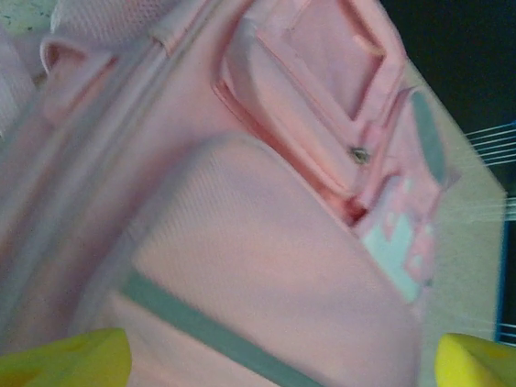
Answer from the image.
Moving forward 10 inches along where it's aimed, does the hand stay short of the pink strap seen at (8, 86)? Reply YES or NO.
NO
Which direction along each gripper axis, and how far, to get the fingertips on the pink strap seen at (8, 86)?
left 14.9 centimetres; up 5.0 centimetres; forward 13.3 centimetres
